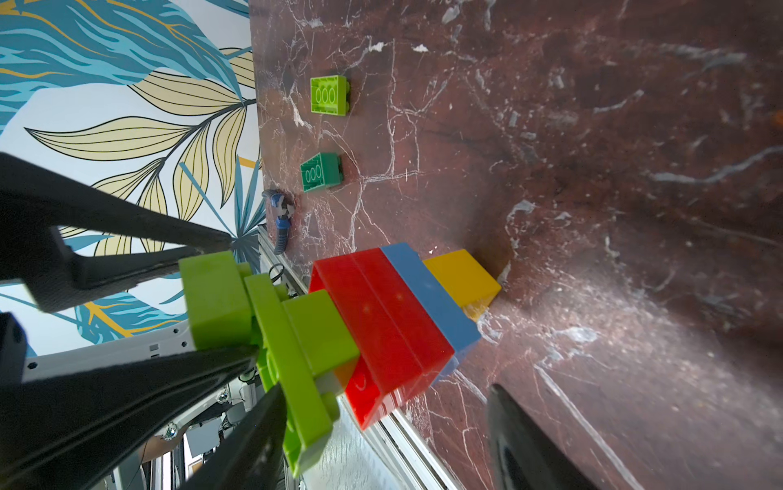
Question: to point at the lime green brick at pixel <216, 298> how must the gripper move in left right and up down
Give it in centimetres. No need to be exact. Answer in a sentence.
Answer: Centering the claw on the lime green brick at pixel <216, 298> means moving it 6 centimetres to the left and 2 centimetres up.

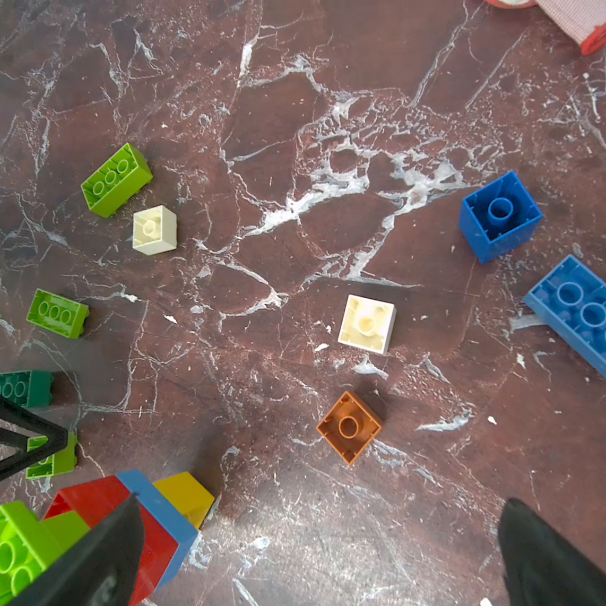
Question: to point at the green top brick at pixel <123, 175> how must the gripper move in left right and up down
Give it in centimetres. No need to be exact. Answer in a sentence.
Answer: Centering the claw on the green top brick at pixel <123, 175> means moving it 19 centimetres to the left and 4 centimetres up.

